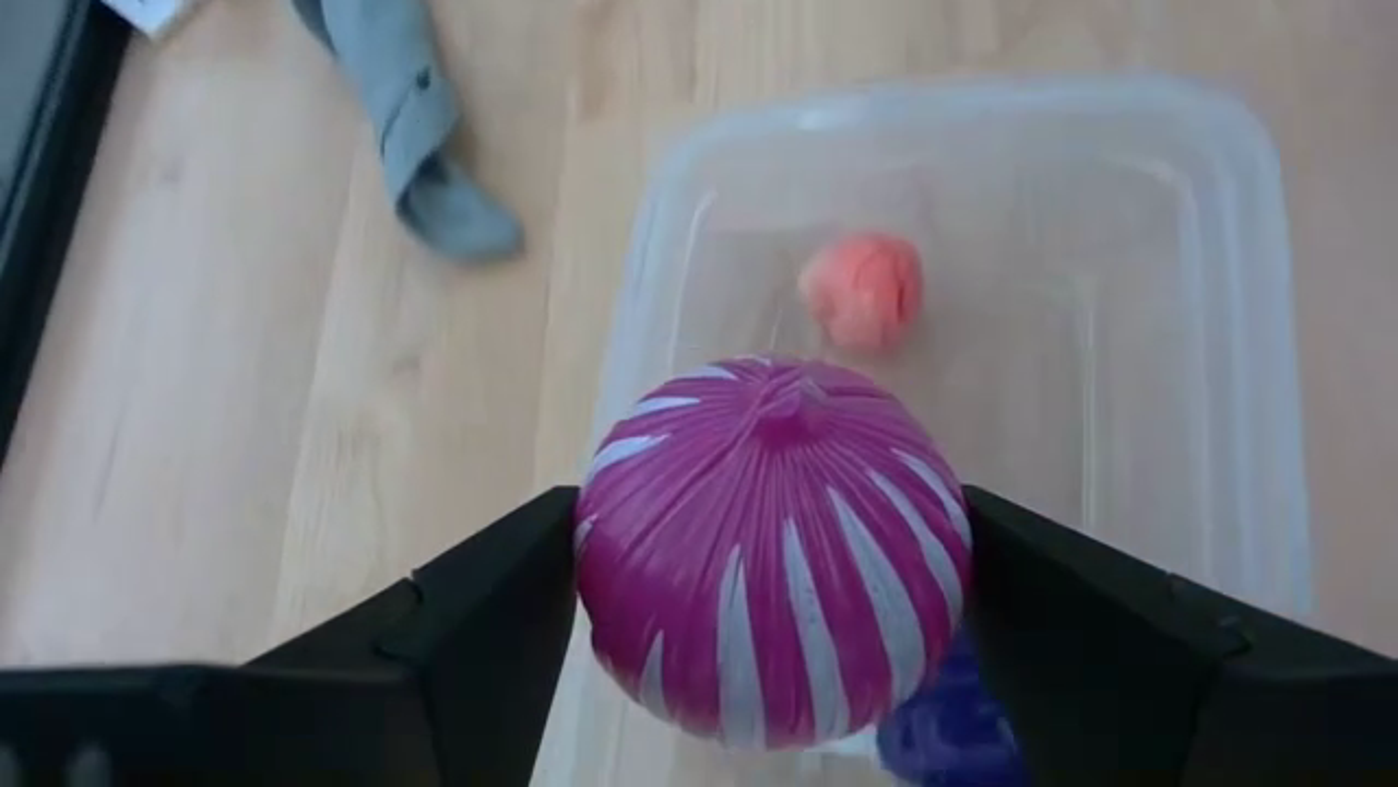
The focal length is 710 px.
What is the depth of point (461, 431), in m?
0.220
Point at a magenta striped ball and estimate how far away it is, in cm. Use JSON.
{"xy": [774, 534], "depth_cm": 8.0}
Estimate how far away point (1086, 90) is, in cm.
18.7
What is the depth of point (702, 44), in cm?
23.1
